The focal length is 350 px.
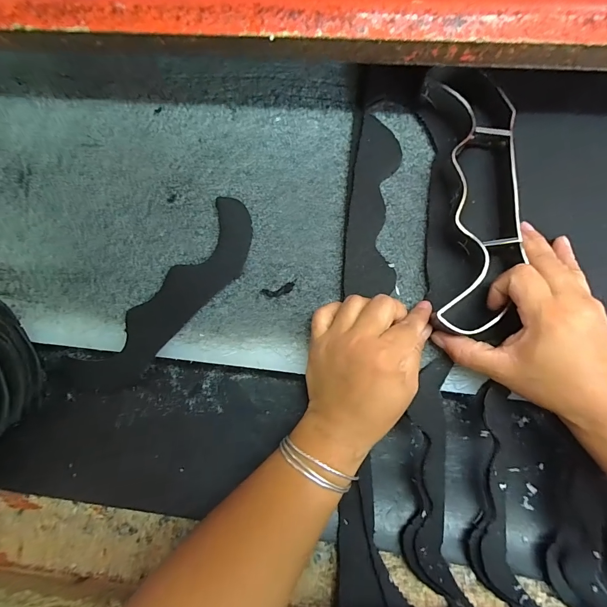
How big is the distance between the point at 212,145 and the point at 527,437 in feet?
1.367

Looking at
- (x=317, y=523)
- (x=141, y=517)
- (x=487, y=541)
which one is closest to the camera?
(x=317, y=523)

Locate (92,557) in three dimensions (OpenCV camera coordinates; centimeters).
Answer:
(-18.9, 22.7, 31.4)

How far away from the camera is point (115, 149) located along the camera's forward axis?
1.185ft

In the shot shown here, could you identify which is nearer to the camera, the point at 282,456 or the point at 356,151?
the point at 282,456

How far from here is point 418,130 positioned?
0.344m

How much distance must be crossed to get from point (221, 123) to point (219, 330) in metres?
0.212

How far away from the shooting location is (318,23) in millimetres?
269

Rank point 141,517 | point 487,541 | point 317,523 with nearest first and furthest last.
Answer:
point 317,523 < point 487,541 < point 141,517

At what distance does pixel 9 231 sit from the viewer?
1.154 feet

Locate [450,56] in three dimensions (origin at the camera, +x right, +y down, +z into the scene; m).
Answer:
(0.114, -0.192, 0.273)

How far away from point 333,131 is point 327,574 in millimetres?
411

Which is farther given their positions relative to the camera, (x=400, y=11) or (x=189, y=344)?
(x=189, y=344)

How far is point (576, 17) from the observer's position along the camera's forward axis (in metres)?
0.253

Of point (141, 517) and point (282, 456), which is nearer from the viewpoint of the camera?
point (282, 456)

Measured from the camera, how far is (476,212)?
0.312 meters

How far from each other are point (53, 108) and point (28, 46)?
0.068 m

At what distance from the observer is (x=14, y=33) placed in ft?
0.966

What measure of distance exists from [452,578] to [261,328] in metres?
0.266

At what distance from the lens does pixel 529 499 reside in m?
0.315

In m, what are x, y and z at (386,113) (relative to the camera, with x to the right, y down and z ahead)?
(0.083, -0.190, 0.350)

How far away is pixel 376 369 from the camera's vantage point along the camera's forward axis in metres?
0.255

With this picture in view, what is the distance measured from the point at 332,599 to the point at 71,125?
1.695 ft
